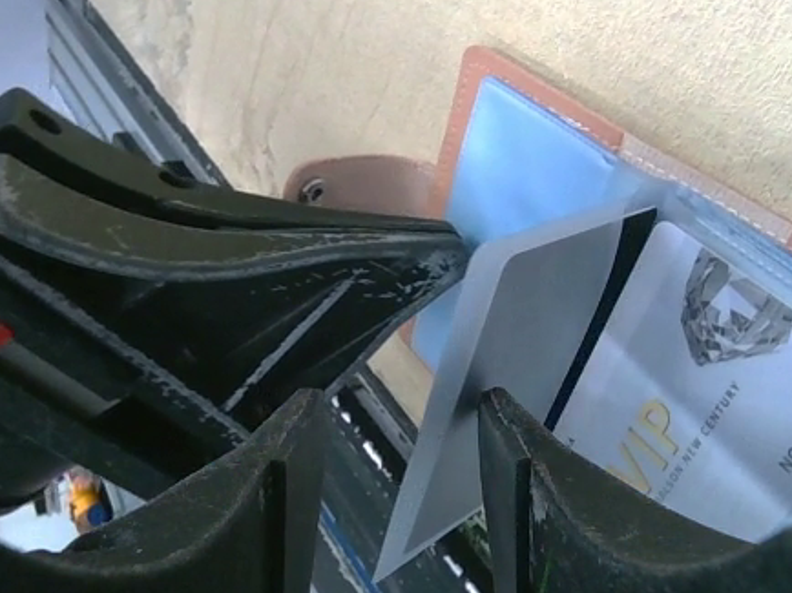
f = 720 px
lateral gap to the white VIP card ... Right: 6 centimeters
